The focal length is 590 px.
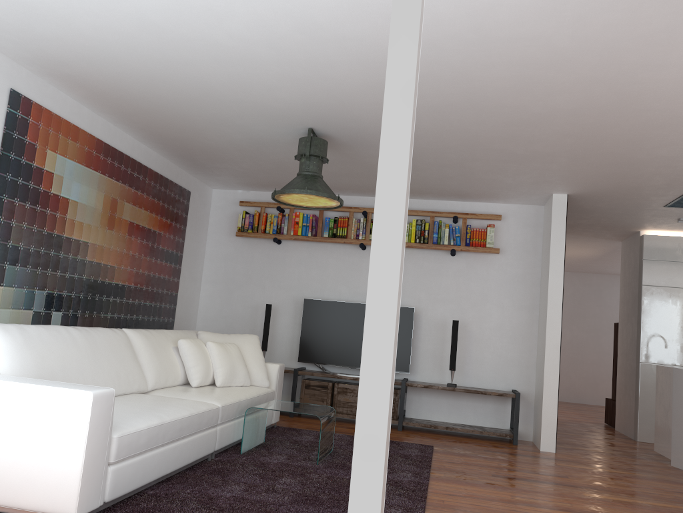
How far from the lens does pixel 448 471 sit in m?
4.39

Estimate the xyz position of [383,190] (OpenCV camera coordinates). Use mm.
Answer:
(118, -188, 1677)

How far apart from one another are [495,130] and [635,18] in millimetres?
1627

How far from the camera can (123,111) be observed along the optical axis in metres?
4.67

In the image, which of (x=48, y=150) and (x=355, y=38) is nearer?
(x=355, y=38)

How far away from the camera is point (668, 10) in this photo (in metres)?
2.65

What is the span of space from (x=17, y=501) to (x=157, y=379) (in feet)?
5.58

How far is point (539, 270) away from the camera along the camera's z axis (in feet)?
20.9

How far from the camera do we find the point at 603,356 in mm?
11332

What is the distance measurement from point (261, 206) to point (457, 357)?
9.15ft

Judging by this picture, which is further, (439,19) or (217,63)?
(217,63)

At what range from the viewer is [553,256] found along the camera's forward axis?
19.2 ft

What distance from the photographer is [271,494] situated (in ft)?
10.8

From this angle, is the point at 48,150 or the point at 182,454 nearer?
the point at 182,454

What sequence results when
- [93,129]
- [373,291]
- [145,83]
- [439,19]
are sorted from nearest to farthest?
[373,291], [439,19], [145,83], [93,129]

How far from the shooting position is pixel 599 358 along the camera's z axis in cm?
1134

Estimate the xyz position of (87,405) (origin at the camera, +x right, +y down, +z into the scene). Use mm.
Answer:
(-1093, 637, 2540)

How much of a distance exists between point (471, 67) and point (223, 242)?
172 inches

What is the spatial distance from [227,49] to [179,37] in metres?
0.28

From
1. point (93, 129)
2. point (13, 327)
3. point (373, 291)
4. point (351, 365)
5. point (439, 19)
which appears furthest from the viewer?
point (351, 365)

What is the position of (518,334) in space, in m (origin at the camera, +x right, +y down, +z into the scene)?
(1.89, 0.83, 6.32)

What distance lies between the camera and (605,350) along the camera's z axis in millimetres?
11341

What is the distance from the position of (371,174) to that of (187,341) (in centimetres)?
242
